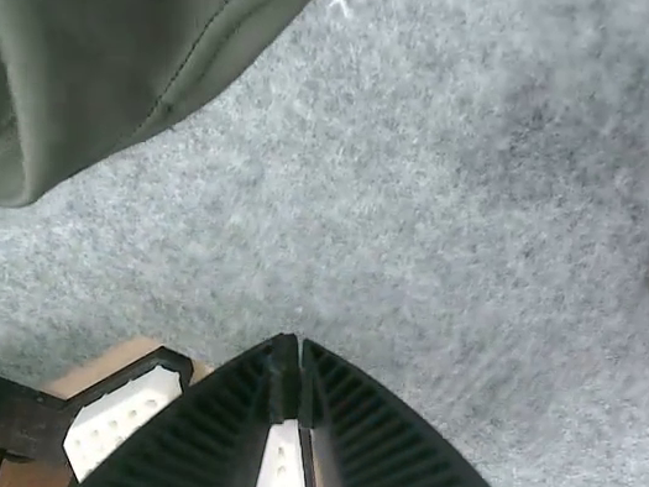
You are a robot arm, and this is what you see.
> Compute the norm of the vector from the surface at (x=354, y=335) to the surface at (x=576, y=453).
around 11.9 centimetres
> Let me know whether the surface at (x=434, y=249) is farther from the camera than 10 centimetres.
yes
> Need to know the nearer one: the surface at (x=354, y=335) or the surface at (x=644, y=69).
the surface at (x=644, y=69)
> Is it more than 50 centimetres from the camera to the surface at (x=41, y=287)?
no
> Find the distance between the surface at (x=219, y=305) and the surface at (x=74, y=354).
around 7.0 centimetres
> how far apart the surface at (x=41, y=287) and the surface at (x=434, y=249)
around 15.4 centimetres
